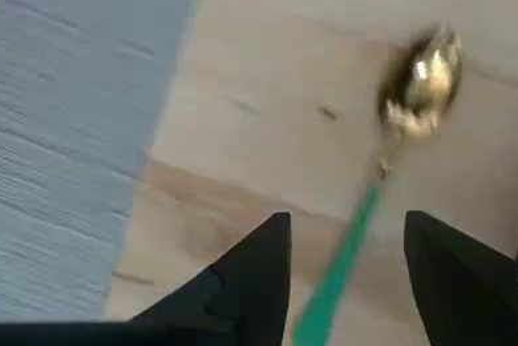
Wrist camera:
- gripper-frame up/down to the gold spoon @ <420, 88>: Up: 1.2 cm
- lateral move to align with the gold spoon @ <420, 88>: Right: 4.4 cm
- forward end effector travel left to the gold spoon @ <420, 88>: 10.6 cm
